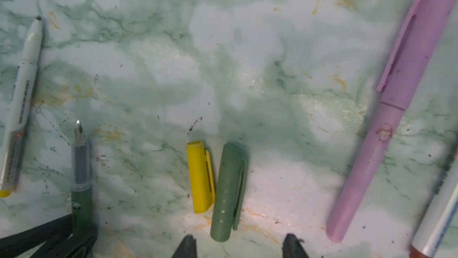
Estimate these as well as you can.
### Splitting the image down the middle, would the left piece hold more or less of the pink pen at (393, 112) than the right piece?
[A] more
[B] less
B

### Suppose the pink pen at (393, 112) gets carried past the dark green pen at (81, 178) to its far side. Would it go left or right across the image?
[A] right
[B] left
B

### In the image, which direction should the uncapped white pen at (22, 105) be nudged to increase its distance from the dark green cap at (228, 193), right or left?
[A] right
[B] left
B

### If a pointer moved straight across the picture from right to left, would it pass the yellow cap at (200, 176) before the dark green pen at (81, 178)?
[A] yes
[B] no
A

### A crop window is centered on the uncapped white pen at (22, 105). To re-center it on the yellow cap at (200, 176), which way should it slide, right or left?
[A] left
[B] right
B

